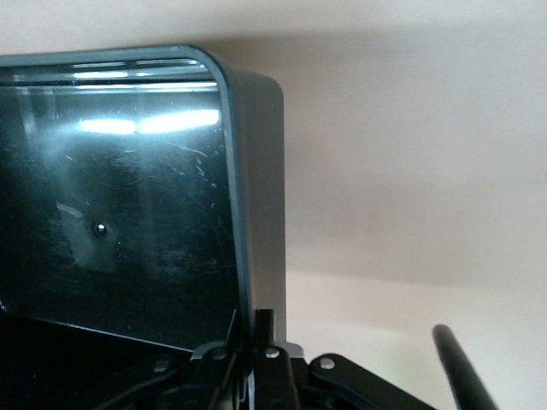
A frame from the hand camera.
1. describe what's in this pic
A shiny, scratched black box or bin with rounded corners sits against a plain pale surface, with dark gripper parts at the bottom and a black rod-like thing at lower right.
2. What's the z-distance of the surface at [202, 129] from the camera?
0.204 meters
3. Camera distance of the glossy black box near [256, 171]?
0.135 meters
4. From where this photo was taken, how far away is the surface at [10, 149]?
0.241 meters
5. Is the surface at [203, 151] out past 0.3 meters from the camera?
nope
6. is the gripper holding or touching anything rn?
The gripper is right up against the near edge of a shiny black container, though I can't tell if it's actually gripping it.
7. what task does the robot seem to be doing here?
It looks like it's handling or reaching for the black container, but one frame isn't enough to say exactly what the task is.
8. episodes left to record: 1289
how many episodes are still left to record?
There are 1289 episodes left to record.
